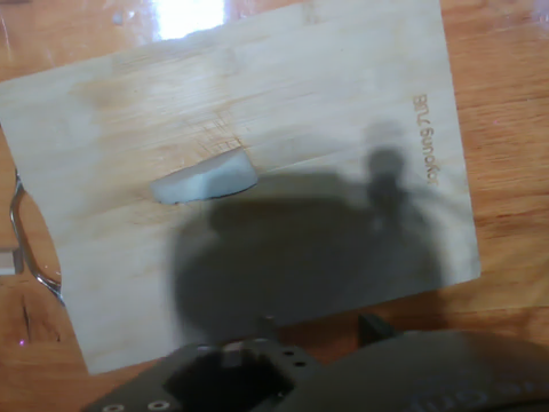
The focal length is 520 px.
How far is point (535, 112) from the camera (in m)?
0.410
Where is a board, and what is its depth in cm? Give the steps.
Location: (310, 85)
Edge pixels: (47, 225), (458, 123)
Size in pixels = √((458 - 47)² + (225 - 123)²) = 423 px
True size ≈ 32.3 cm
Depth = focal length × true size / size in pixels = 520 × 32.3 / 423 = 39.7 cm
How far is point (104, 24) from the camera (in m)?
0.387
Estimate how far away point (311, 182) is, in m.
0.398
